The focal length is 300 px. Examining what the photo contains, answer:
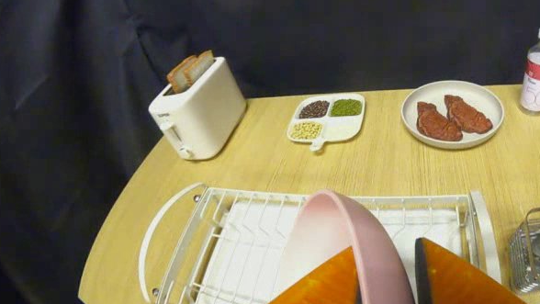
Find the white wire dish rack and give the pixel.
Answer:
(208, 236)

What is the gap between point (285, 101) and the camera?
0.743 m

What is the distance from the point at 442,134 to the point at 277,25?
1.641 ft

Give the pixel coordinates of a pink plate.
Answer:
(332, 236)

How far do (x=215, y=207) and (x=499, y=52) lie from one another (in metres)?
0.706

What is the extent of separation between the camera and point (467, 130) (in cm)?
44.3

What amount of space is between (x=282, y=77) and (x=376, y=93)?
29.1cm

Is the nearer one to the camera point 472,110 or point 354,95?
point 472,110

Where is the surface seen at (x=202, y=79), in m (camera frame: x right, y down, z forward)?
(-0.143, -0.156, 0.580)

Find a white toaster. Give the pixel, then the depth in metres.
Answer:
[198, 111], 0.566 metres

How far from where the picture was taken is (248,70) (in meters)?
0.860

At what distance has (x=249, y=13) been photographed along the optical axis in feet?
2.303

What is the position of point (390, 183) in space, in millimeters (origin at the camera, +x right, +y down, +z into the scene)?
(183, 58, 437)

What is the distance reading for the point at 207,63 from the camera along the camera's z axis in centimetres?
61.1

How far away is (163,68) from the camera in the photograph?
0.953 metres

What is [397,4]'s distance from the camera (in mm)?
526

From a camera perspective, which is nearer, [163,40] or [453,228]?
[453,228]

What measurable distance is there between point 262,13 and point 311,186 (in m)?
0.506

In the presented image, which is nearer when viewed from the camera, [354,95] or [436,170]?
[436,170]

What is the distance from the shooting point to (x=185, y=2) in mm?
756
